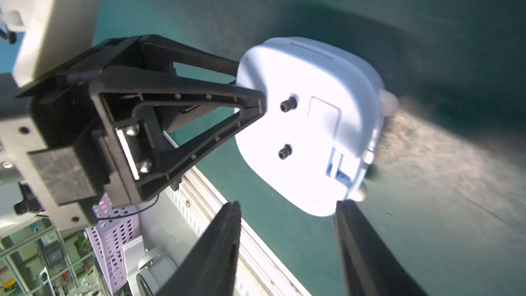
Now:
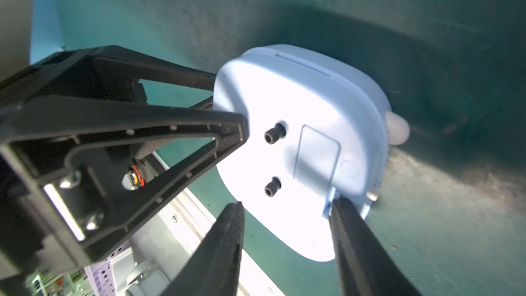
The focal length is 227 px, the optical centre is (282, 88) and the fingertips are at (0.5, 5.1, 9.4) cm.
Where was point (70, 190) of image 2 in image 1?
[132, 138]
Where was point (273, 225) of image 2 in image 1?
[283, 186]
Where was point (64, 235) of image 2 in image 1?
[125, 174]
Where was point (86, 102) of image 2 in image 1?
[146, 74]
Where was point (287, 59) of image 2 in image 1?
[300, 46]
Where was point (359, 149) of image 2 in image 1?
[356, 116]
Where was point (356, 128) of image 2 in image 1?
[355, 99]
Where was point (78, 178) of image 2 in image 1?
[137, 130]
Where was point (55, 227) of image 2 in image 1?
[120, 166]
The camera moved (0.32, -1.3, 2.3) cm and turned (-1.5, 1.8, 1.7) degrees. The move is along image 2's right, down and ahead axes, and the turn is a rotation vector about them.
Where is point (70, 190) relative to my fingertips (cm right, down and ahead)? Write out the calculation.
Same point in image 1: (132, 138)
Lens distortion: small
With the camera's turn undone = (132, 138) rotated by (1.5, -1.8, -1.7) degrees = (124, 137)
Disparity in x = 124 - 70 = 54 px
Pixels from centre = 124 - 282 = -158 px
Depth = (focal length * move right - pixels from centre * move ahead) / disparity = (227 * 0.32 - (-158) * 2.3) / 54 = (72.64 - (-363.4)) / 54 = 436.04 / 54 = 8.1 cm
Right of the camera ~ -7.6 cm
Down from the camera ~ 3.4 cm
From the fingertips = (right, down, depth) - fingertips = (-7.6, 3.4, 8.1) - (0.5, 5.1, 9.4) = (-8.1, -1.7, -1.3) cm
Would the fingertips close on that exact spot? no
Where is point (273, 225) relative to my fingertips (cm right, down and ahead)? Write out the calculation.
Same point in image 1: (283, 186)
Lens distortion: small
With the camera's turn undone = (283, 186) rotated by (1.5, -1.8, -1.7) degrees = (279, 179)
Disparity in y = 179 - 225 = -46 px
Pixels from centre = 179 - 88 = 91 px
Depth = (focal length * move down - pixels from centre * move ahead) / disparity = (227 * (-1.3) - 91 * 2.3) / (-46) = (-295.1 - 209.3) / (-46) = -504.4 / (-46) = 11.0 cm
Right of the camera ~ -0.4 cm
Down from the camera ~ 6.2 cm
From the fingertips = (right, down, depth) - fingertips = (-0.4, 6.2, 11.0) - (0.5, 5.1, 9.4) = (-0.9, 1.1, 1.6) cm
Would the fingertips close on that exact spot? maybe
